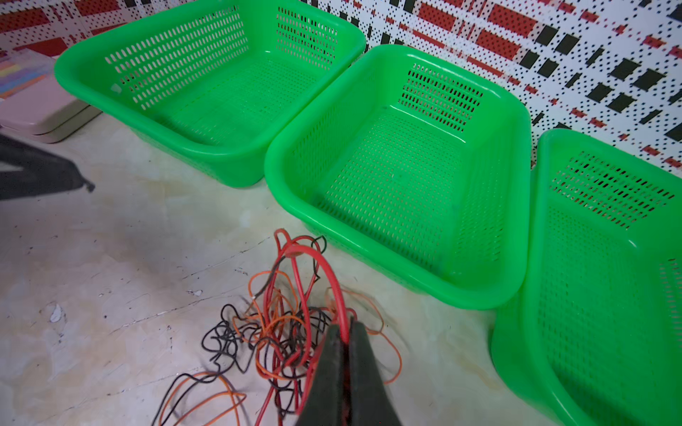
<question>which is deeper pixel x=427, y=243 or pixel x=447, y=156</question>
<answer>Pixel x=447, y=156</answer>
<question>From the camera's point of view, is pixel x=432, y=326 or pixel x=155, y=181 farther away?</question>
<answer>Pixel x=155, y=181</answer>
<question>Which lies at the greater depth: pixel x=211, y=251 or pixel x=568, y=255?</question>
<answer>Pixel x=568, y=255</answer>
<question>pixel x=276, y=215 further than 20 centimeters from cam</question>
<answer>Yep</answer>
